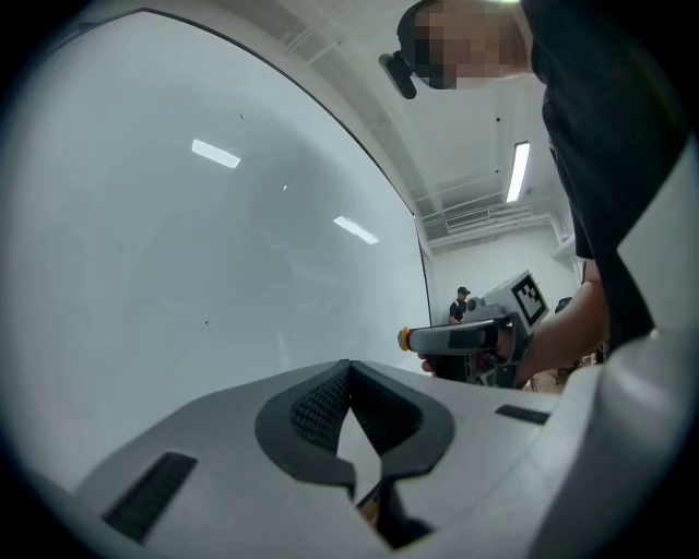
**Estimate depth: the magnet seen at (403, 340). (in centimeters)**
18.3 centimeters

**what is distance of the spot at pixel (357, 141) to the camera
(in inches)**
16.4 inches

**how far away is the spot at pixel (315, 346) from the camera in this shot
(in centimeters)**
20.4 centimeters

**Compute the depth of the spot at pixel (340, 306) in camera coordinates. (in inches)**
10.1 inches

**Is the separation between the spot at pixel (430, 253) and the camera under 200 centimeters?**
nope

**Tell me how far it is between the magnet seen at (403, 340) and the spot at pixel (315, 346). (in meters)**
0.112 meters

